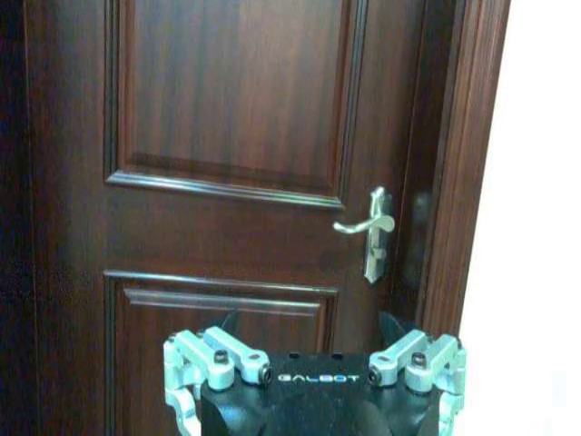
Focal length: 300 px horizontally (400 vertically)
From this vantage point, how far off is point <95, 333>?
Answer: 0.623 meters
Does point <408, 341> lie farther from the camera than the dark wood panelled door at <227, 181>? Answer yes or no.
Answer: no
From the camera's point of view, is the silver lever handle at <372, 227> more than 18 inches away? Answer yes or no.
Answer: yes
